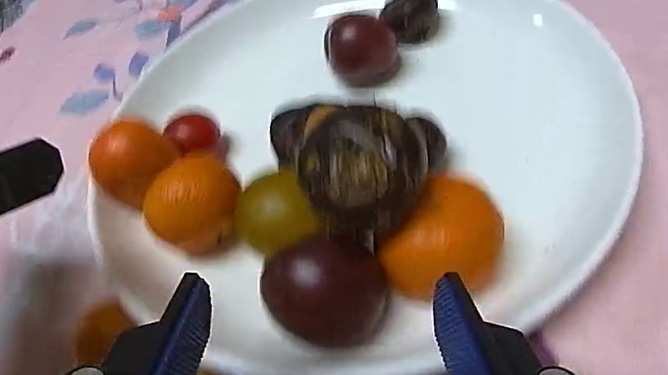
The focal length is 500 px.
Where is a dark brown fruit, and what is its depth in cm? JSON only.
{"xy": [327, 287], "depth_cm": 14.8}
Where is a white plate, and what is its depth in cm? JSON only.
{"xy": [530, 97], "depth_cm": 22.7}
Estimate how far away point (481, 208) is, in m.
0.16
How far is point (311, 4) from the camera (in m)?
0.31
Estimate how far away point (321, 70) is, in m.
0.28
